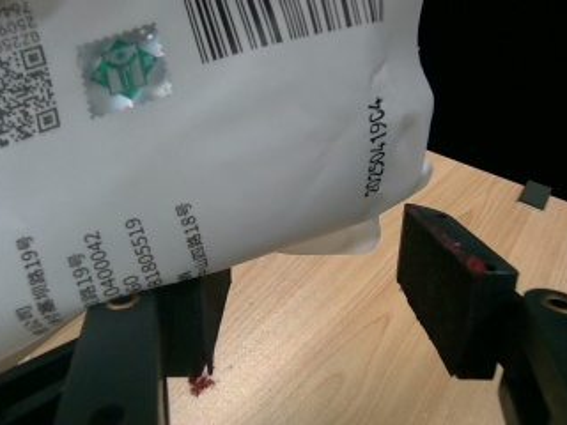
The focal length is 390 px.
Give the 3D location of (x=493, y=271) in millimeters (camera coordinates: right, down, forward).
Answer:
(37, 10, 68)

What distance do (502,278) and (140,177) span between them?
0.202 feet

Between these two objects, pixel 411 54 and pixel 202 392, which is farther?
pixel 202 392

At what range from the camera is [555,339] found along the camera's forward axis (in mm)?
56

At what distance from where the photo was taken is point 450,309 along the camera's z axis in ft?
0.246

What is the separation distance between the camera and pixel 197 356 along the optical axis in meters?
0.067

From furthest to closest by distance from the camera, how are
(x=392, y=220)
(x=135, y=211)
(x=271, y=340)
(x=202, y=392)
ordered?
(x=392, y=220) > (x=271, y=340) > (x=202, y=392) > (x=135, y=211)

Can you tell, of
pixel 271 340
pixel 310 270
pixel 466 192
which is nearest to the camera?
pixel 271 340

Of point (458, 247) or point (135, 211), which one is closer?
point (135, 211)

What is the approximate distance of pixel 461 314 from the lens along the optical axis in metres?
0.071

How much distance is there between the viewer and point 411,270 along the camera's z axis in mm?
92

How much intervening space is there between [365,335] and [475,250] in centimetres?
14.5

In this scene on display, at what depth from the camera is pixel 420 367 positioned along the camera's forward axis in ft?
0.635

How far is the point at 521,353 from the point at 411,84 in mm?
48

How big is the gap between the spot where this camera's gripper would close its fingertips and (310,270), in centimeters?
13.4

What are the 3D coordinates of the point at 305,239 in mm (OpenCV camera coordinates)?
(4, 5, 65)

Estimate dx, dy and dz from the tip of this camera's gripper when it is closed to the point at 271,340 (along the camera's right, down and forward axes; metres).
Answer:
(-0.014, 0.059, 0.085)

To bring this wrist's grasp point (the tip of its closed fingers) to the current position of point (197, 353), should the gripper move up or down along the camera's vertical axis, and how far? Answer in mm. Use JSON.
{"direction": "down", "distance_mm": 17}

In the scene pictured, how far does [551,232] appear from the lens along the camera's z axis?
299mm

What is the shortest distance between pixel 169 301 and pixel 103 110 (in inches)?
1.25

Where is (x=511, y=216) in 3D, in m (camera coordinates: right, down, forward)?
(0.184, 0.004, 0.312)

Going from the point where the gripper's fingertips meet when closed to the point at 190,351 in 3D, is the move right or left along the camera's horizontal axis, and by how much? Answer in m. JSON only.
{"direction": "left", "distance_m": 0.024}

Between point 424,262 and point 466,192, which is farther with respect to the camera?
point 466,192

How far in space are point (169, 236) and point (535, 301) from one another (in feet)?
0.197

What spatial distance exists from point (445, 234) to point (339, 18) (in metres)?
0.049

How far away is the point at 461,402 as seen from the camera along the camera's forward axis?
180mm

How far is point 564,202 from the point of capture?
1.100 ft
